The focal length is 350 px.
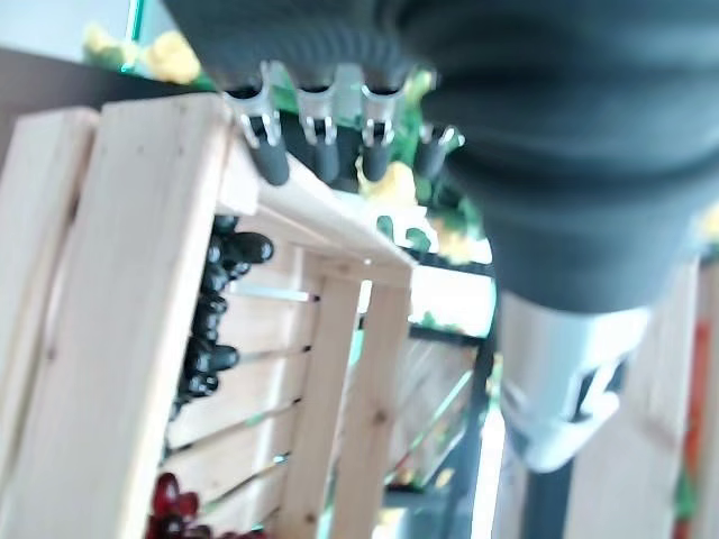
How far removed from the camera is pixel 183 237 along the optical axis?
0.356 feet

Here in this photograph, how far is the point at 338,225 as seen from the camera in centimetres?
26.5

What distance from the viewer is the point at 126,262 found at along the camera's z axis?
11.5 cm

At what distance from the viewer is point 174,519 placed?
0.176 m

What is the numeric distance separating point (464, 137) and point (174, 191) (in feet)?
0.301

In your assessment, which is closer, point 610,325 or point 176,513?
point 610,325

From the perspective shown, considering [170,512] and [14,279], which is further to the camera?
[170,512]

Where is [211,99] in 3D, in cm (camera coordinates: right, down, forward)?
(-4.9, -6.0, 11.2)

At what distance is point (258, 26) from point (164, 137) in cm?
6.4

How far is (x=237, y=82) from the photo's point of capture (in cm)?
8.9

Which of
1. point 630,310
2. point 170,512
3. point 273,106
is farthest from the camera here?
point 170,512

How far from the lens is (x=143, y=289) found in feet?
0.365

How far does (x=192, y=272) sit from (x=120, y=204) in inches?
1.49

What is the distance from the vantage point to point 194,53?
80 millimetres

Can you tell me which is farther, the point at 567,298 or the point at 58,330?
the point at 58,330

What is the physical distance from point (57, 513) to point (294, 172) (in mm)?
142

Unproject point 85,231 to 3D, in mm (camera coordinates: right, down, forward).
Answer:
(-98, -20, 123)

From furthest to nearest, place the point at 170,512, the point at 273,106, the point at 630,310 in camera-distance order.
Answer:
the point at 170,512
the point at 273,106
the point at 630,310

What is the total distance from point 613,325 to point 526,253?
0.086 ft

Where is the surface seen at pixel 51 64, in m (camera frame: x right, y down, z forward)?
(-0.147, -0.105, 0.161)

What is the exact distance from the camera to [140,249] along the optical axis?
114mm

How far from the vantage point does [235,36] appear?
0.074 meters

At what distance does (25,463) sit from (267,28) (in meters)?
0.156
